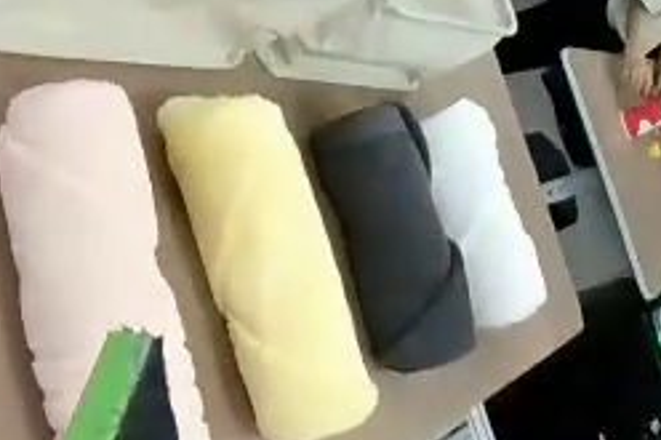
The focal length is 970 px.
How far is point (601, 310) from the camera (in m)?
2.051
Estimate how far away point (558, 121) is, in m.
2.203
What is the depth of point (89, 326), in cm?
42.2
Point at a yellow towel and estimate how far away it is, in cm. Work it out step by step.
Location: (262, 244)
Edge pixels: (216, 99), (326, 436)
Apparent span = √((326 - 216)² + (436 - 99)²) = 354 px
True span ≈ 21.3 cm
Depth = focal length · true span / apparent span = 970 · 21.3 / 354 = 58.4 cm
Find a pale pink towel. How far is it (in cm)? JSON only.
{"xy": [67, 150], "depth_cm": 44.3}
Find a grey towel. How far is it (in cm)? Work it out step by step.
Location: (369, 156)
Edge pixels: (359, 114), (435, 367)
Apparent span = √((435 - 359)² + (367 - 114)²) = 264 px
True span ≈ 20.2 cm
Depth = focal length · true span / apparent span = 970 · 20.2 / 264 = 74.2 cm
